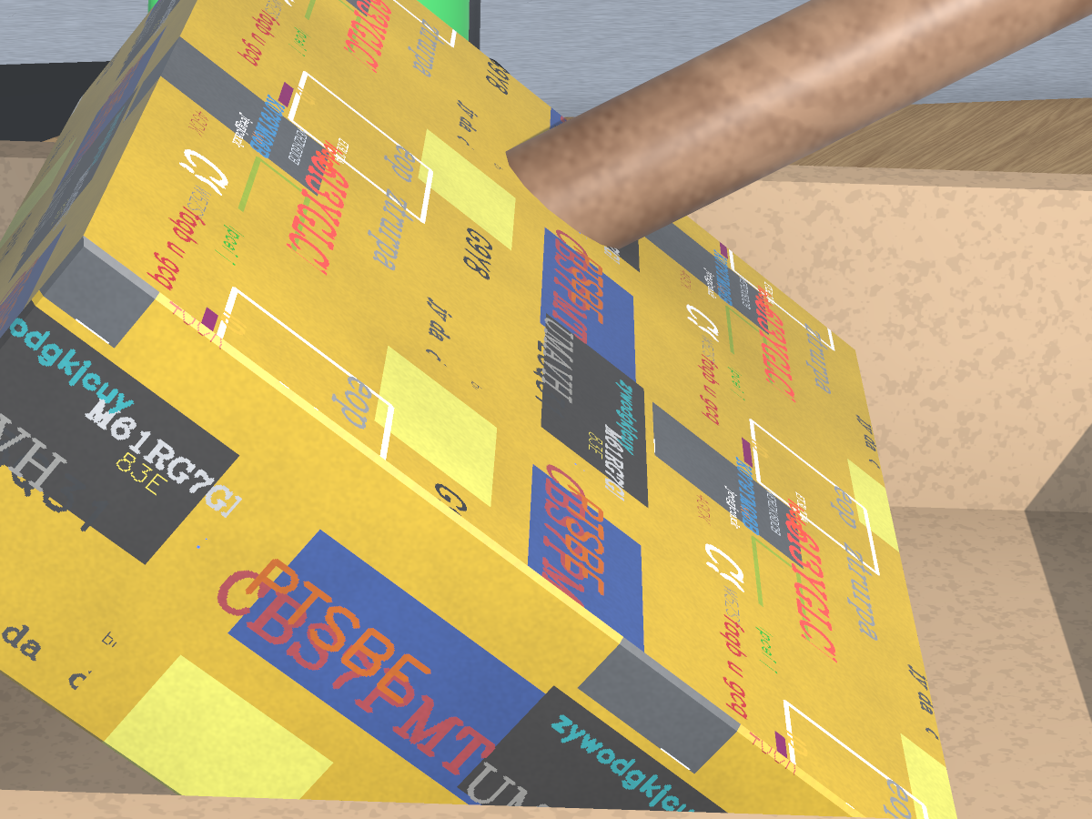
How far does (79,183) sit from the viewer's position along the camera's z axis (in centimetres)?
40.2

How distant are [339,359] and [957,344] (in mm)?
238

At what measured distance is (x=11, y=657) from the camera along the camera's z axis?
366mm

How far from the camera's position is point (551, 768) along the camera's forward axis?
0.372 m

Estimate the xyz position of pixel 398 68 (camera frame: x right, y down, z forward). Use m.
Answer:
(-0.026, -0.059, 0.487)

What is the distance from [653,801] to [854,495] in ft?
0.396

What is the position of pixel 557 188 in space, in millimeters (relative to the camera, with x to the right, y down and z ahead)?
(2, -38, 486)

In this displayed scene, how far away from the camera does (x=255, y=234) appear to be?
382mm

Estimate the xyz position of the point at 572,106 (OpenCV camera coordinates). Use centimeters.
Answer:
(3.1, -34.5, 318.4)

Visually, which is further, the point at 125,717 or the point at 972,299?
the point at 972,299

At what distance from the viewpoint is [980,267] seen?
57.2 cm

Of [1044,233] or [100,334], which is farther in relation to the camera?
[1044,233]

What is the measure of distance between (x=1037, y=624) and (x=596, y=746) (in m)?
0.199

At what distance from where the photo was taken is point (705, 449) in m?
0.445

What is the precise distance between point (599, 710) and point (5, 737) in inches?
6.58

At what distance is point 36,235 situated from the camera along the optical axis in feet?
1.336

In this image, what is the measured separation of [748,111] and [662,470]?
0.089m

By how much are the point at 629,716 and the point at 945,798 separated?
58 millimetres

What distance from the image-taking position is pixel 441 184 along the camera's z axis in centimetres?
45.5

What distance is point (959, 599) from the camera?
556mm

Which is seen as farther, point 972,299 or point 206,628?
point 972,299
